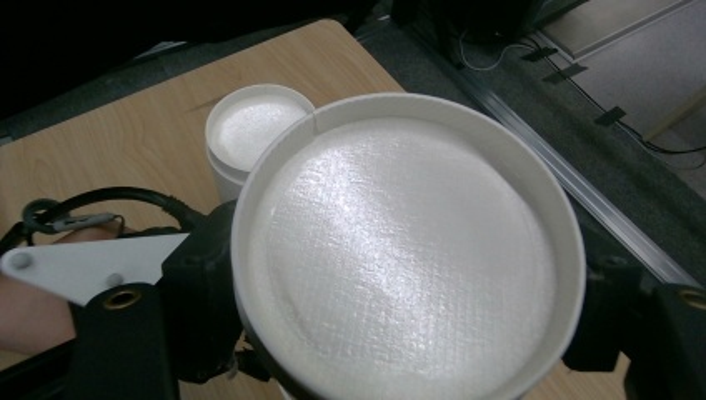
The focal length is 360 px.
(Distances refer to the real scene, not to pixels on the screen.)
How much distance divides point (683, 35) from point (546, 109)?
0.897 meters

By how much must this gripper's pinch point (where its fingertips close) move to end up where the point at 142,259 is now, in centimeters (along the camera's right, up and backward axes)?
(-8.9, -1.6, -2.6)

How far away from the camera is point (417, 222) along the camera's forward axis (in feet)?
0.272

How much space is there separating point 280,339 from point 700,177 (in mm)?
1772

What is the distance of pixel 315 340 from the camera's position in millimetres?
71

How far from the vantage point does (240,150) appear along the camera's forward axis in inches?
7.63

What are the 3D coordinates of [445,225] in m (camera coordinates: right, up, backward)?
(0.021, -0.006, -0.083)

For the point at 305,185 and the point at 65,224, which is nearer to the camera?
the point at 305,185

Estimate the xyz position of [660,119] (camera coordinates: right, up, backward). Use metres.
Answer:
(1.219, 0.319, -1.422)

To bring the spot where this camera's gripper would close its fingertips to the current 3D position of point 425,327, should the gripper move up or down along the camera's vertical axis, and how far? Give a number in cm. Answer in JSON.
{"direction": "down", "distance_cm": 1.9}

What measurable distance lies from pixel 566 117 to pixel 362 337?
160.3 centimetres

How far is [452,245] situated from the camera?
0.081 metres

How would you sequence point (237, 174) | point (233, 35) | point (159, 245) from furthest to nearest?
point (233, 35)
point (237, 174)
point (159, 245)

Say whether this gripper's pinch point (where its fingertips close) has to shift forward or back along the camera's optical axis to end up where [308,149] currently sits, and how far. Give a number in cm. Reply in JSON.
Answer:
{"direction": "back", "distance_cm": 2.3}

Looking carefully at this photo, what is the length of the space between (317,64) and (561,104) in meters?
1.252

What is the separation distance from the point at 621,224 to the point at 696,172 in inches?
16.44

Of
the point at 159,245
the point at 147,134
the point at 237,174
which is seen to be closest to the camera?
the point at 159,245

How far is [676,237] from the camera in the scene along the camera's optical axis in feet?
3.879

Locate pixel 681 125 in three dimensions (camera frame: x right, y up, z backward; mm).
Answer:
(1292, 289, -1409)

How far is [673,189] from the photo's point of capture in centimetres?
127.2

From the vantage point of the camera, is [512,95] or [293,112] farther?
[512,95]

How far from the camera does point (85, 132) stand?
0.477 m

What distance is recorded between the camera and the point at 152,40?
1167 millimetres

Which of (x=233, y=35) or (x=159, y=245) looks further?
(x=233, y=35)

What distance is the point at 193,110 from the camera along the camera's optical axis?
50.2cm

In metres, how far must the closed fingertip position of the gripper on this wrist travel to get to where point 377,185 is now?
0.028

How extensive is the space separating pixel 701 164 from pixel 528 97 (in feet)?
2.160
